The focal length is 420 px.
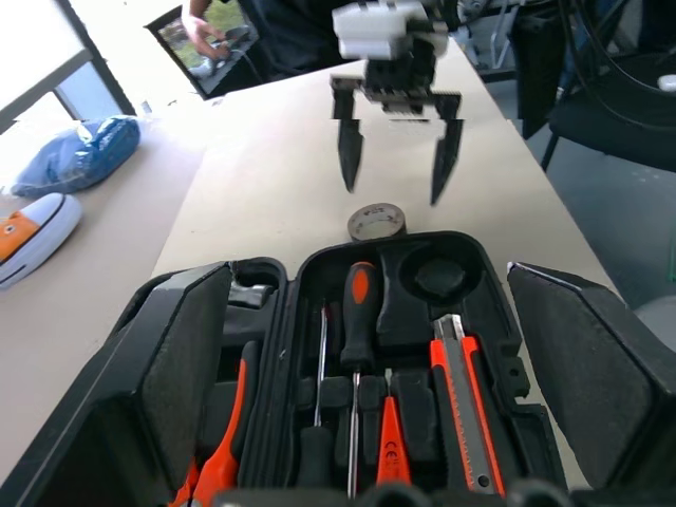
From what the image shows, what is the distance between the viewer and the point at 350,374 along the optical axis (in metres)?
0.256

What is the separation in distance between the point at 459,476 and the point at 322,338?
0.382 feet

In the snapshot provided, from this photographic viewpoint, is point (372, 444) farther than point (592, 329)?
Yes

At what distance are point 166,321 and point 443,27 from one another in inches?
10.62

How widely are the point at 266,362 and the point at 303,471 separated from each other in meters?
0.070

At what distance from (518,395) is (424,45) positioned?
0.730 feet

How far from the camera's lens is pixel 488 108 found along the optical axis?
0.474m

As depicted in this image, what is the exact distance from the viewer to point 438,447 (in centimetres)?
21.4

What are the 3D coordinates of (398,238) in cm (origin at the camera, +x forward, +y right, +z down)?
(31.8, 4.9, -1.4)

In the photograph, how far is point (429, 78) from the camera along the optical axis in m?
0.288

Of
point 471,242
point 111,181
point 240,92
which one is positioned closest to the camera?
point 471,242

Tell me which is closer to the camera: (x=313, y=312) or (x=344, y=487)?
(x=344, y=487)

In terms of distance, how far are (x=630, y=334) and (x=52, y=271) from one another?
0.554 metres

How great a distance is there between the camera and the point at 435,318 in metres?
0.275

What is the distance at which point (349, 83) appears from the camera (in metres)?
0.319

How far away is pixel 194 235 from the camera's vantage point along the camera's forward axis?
452 millimetres

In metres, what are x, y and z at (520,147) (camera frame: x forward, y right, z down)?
(0.408, 0.183, -0.107)

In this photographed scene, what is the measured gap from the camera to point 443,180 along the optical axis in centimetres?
33.5

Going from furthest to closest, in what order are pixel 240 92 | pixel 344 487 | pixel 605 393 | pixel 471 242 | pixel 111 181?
pixel 240 92 → pixel 111 181 → pixel 471 242 → pixel 344 487 → pixel 605 393

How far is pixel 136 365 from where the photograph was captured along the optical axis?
2.39 inches

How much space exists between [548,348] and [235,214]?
409 millimetres

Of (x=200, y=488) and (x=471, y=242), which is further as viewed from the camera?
(x=471, y=242)

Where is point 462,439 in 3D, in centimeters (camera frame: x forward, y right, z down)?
(20.9, 6.4, 9.3)
